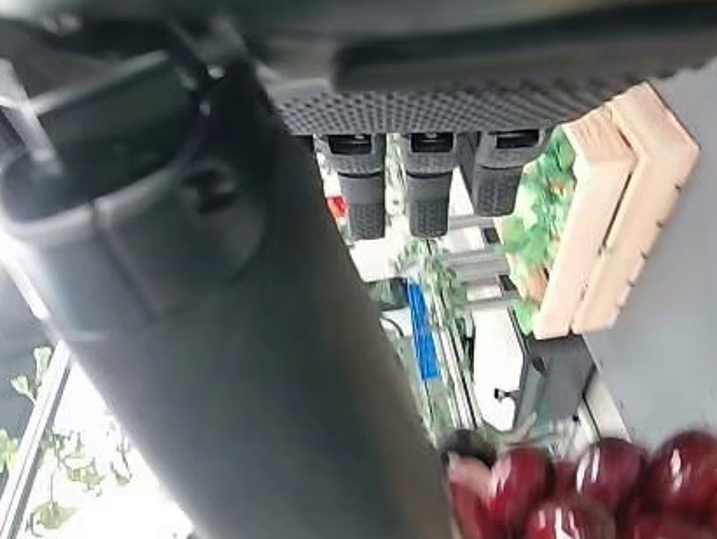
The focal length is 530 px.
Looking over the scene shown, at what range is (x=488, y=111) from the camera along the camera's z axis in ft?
0.28

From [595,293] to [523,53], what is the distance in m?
0.89

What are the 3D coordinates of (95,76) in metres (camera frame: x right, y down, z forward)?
(-0.025, -0.018, 0.051)

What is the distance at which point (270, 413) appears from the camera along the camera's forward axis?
0.06m

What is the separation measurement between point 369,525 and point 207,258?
0.05 metres

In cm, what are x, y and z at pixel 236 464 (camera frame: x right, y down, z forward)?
(-1.5, 2.4, 6.3)

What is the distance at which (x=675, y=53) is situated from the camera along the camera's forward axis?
53mm

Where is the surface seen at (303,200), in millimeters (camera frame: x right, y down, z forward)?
(-7, -8, 61)

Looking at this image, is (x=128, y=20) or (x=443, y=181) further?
(x=443, y=181)

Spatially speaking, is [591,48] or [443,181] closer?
[591,48]

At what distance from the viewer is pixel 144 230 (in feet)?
0.17

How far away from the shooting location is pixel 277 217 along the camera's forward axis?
2.27 inches

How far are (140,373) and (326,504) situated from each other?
3.0 cm

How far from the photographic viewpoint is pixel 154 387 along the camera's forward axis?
5.8 centimetres

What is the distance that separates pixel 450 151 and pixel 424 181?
0.69 inches

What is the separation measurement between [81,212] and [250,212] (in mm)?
16

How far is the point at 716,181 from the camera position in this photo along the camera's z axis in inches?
24.49

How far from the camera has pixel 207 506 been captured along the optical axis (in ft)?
0.22

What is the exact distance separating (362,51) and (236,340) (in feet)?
0.11

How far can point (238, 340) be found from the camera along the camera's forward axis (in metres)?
0.06

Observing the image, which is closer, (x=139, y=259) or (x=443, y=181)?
(x=139, y=259)
